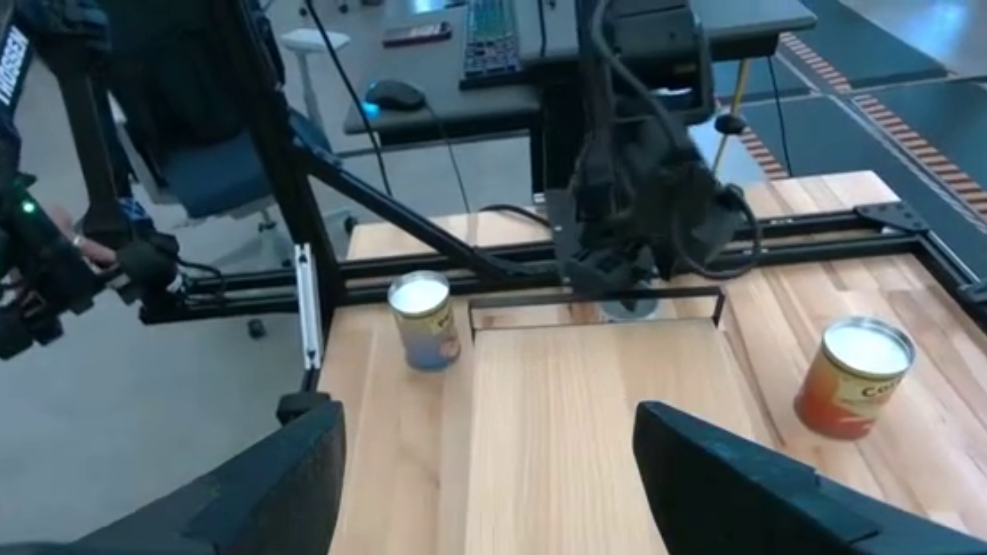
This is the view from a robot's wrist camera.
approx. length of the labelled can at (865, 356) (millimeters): 114
